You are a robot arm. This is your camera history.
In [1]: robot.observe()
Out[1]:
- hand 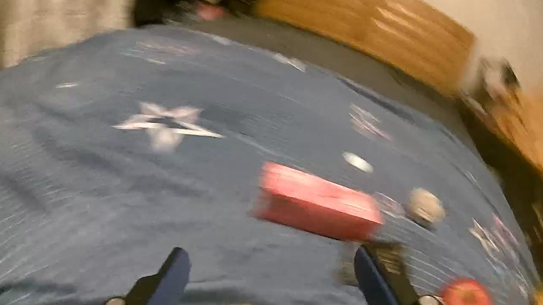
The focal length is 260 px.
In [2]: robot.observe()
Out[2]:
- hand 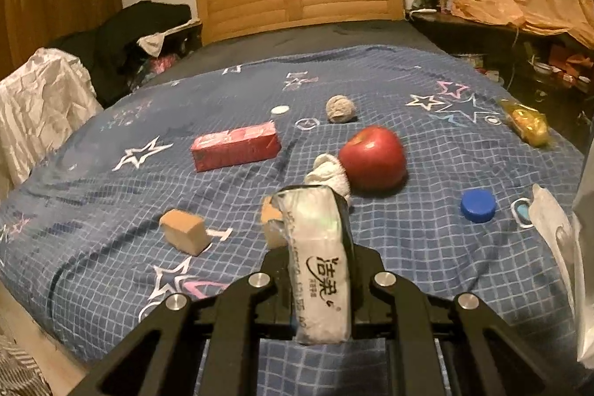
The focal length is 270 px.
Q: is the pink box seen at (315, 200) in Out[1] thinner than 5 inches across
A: Yes.
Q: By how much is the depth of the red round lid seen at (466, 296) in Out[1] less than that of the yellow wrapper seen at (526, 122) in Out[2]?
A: 5.1 inches.
